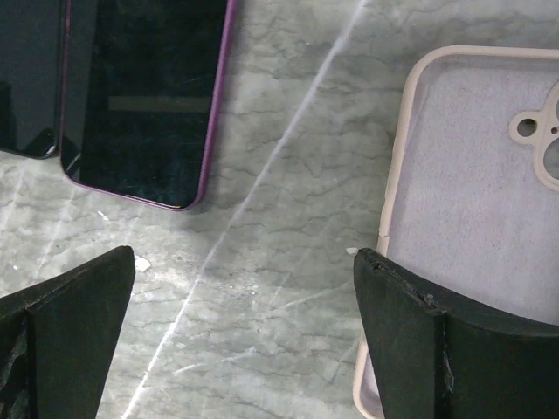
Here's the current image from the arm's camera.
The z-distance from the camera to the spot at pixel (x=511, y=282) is 5.9 inches.
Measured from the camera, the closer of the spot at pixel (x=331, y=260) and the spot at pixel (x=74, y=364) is the spot at pixel (x=74, y=364).
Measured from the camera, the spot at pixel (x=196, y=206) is 6.6 inches away.
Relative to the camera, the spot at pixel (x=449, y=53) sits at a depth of 5.5 inches.
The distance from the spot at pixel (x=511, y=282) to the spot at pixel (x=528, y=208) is 1.2 inches.
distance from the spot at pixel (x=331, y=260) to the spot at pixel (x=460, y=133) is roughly 2.8 inches
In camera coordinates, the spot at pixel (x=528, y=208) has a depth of 5.7 inches.
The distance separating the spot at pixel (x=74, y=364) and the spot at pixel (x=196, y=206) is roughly 3.3 inches.
